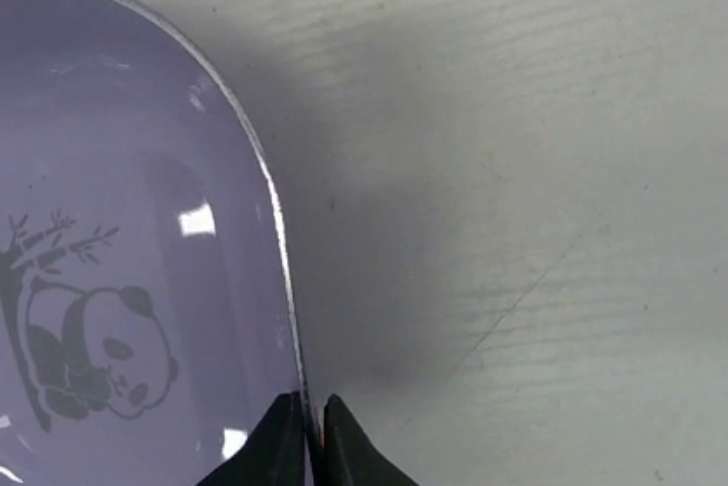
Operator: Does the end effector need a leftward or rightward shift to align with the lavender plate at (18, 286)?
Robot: Left
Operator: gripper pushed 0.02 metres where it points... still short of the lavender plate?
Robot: Yes
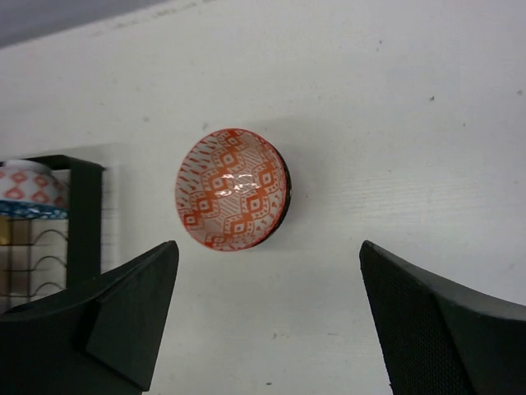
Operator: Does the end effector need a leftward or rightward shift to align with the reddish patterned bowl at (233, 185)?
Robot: Left
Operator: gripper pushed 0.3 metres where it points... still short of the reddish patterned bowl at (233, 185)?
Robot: No
